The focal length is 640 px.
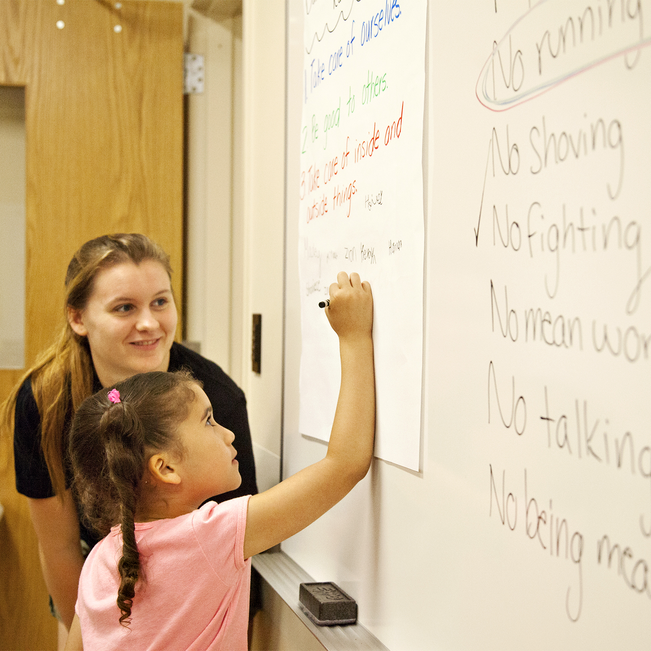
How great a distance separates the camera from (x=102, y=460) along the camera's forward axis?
32.7 inches

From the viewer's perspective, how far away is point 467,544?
623 millimetres

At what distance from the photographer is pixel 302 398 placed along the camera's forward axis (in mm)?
1065

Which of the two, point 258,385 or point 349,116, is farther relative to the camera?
point 258,385

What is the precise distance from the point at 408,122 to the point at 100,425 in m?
0.53

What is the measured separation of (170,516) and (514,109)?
0.64 metres

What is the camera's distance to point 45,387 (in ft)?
3.84

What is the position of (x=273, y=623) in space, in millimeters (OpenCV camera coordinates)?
(-87, 495, 1060)

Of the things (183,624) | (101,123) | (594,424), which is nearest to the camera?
(594,424)

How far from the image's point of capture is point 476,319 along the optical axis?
23.9 inches

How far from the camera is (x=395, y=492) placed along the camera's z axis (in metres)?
0.76

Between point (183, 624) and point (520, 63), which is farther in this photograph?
point (183, 624)

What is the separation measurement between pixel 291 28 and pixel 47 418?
833 mm

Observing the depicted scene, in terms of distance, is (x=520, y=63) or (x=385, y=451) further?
(x=385, y=451)

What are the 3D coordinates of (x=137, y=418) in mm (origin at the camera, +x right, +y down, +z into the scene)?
(-235, 116, 799)

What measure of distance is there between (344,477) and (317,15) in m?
0.72

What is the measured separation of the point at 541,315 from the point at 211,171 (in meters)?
1.49

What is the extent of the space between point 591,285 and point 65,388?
3.22ft

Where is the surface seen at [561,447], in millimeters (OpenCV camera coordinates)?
(186, 96, 502)

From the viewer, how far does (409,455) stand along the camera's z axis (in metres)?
0.72

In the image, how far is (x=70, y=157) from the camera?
1729 millimetres

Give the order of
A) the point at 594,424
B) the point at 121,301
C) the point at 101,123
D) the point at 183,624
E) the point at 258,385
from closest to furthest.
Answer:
the point at 594,424, the point at 183,624, the point at 121,301, the point at 258,385, the point at 101,123

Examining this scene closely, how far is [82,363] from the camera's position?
120 centimetres
